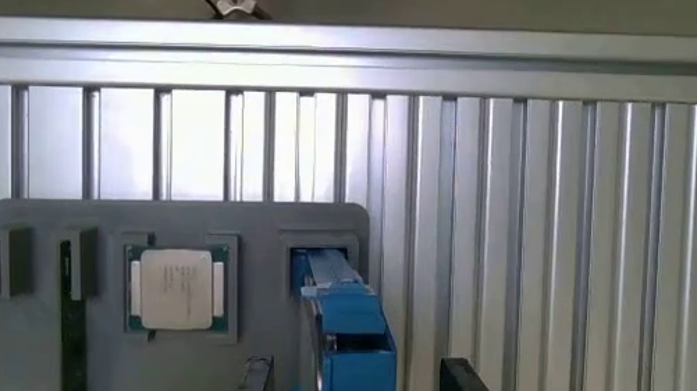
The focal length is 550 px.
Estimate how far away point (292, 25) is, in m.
0.301
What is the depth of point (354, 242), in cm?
25.9
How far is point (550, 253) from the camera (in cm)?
31.1
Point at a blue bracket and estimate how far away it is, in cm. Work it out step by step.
Location: (359, 356)
Opposite edges: (320, 351), (391, 337)
Apparent size = √((391 − 320)² + (351 − 337)²) = 72 px
Physical size ≈ 2.0 cm
Distance from the camera = focal length × physical size ÷ apparent size = 550 × 2.0 ÷ 72 = 15.3 cm
